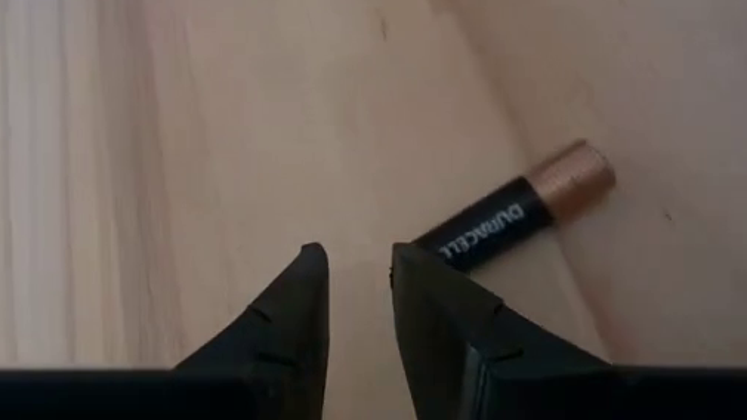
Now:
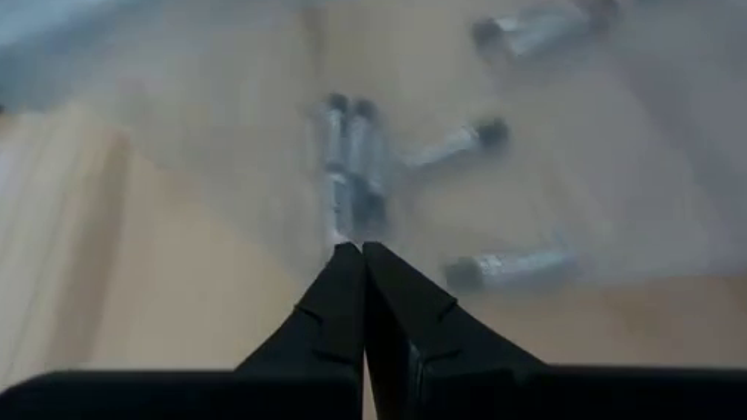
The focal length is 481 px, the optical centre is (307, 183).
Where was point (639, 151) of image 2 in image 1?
out of view
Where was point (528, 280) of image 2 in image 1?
out of view
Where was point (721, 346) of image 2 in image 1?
out of view
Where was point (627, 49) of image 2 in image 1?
out of view
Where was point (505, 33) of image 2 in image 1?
out of view
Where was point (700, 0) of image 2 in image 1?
out of view
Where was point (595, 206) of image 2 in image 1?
out of view
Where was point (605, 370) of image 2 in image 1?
on the gripper
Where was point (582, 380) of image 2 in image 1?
on the gripper
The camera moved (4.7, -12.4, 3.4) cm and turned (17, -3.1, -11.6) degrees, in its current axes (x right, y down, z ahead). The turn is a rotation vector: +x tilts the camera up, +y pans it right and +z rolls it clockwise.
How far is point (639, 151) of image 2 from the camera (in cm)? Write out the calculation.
Match in image 1: out of view, so can't triangulate
Depth by eye ≈ 17.4 cm
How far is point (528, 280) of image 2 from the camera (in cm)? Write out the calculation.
Match in image 1: out of view, so can't triangulate
Depth by eye ≈ 16.1 cm
